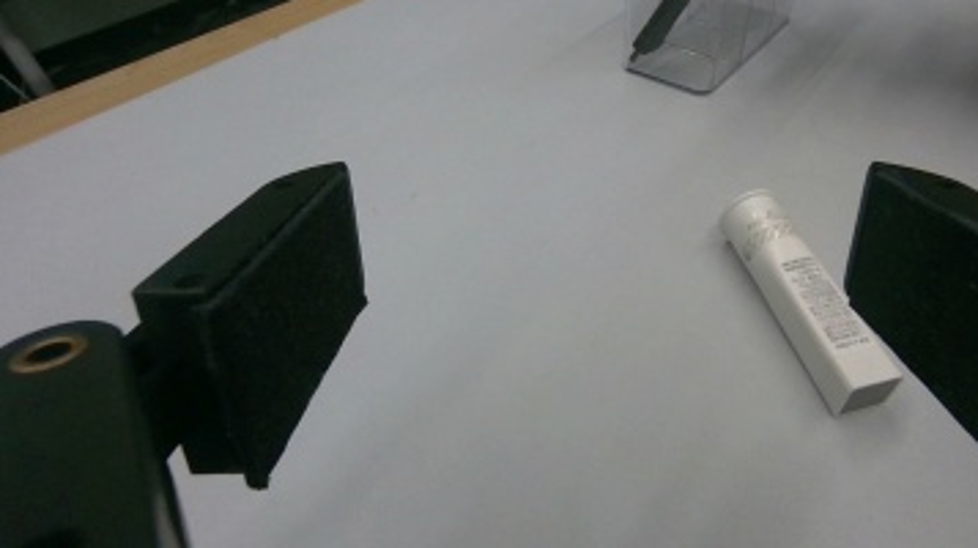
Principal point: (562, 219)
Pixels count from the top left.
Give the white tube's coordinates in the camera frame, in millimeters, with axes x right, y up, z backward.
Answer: (93, -48, -188)
